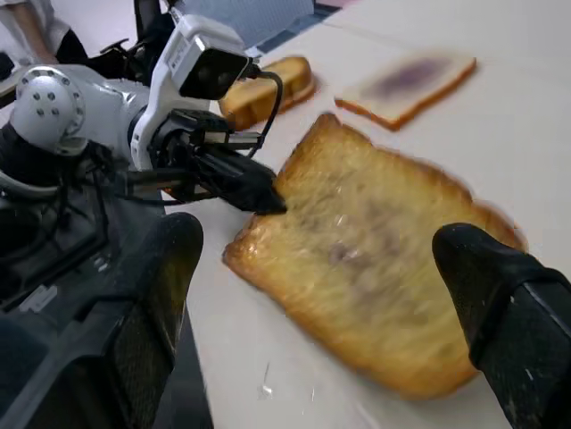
Which is nearer in depth, the spot at [43, 90] or the spot at [338, 310]?
A. the spot at [43, 90]
B. the spot at [338, 310]
B

For this image, determine the depth of the spot at [192, 366].
A. 2.9 inches
B. 9.8 inches
C. 6.5 inches
D. 4.3 inches
B

I'd like to know the distance between the spot at [338, 310] and the spot at [59, 115].
A. 19.2 inches
B. 9.9 inches
B

Could you check which is nearer to the camera, the spot at [413, 177] or the spot at [455, 83]?
A. the spot at [455, 83]
B. the spot at [413, 177]
B

How much more distant than the spot at [218, 156] is the spot at [59, 115]?
A. 1.8 inches
B. 0.9 inches
A

What is the distance between the spot at [43, 90] and the spot at [192, 366], measured point to point?
A. 9.1 inches
B. 18.0 inches
C. 4.6 inches
D. 2.3 inches
A

